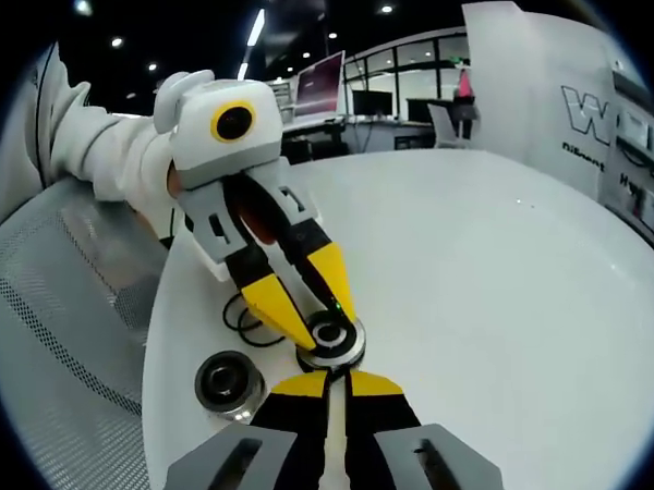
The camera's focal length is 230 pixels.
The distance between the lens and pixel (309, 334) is 5 inches.
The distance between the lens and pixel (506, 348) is 4 inches.
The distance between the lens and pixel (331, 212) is 12 inches.
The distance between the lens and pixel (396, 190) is 15 inches.
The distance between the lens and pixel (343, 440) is 3 inches.
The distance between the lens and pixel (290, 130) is 23 inches.
